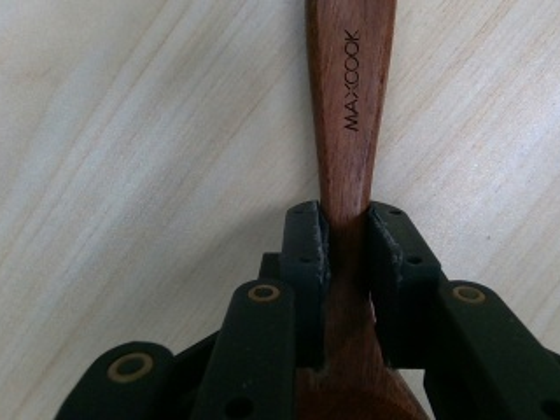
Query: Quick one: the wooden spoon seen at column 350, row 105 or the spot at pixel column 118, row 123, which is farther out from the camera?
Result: the spot at pixel column 118, row 123
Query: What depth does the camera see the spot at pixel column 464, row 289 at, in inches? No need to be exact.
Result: roughly 3 in
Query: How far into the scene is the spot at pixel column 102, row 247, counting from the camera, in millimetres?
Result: roughly 116 mm
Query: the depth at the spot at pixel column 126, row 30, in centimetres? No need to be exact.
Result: roughly 11 cm
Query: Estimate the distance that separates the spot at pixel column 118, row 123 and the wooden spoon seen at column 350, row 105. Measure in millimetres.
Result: roughly 68 mm
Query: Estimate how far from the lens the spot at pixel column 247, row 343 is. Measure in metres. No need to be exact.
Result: roughly 0.06 m
